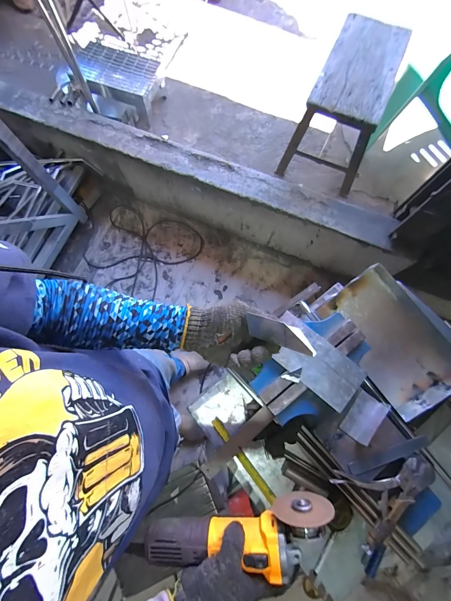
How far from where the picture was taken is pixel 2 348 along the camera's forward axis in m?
0.236

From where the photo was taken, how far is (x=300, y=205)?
1.118 m

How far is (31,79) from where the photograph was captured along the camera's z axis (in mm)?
1400

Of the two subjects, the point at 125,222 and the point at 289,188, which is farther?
the point at 125,222

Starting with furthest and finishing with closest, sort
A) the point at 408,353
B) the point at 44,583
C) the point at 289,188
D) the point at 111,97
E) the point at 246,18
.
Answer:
the point at 246,18
the point at 111,97
the point at 289,188
the point at 408,353
the point at 44,583

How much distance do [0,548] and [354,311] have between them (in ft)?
2.696

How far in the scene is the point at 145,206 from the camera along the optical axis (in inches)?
59.30

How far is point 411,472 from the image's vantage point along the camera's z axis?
0.592 m

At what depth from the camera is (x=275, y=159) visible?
130.3 centimetres

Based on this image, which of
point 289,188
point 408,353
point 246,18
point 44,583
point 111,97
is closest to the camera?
point 44,583

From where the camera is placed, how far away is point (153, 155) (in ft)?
3.927

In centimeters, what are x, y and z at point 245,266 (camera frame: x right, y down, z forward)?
(10.6, -18.1, 146.8)

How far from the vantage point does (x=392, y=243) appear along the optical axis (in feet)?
3.480

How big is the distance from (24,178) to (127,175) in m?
0.478

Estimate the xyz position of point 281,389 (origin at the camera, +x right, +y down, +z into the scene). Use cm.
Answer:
(11.3, 18.0, 55.9)

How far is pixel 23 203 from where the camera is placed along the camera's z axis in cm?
135.2

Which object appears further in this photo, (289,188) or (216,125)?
(216,125)

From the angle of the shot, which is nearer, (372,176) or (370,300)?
(370,300)

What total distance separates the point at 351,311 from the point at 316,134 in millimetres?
975

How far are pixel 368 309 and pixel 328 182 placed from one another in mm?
743

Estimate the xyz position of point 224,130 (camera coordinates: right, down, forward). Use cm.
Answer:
(-0.3, -81.4, 132.6)

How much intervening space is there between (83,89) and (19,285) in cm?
140.1

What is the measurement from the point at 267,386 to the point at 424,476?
1.277 feet
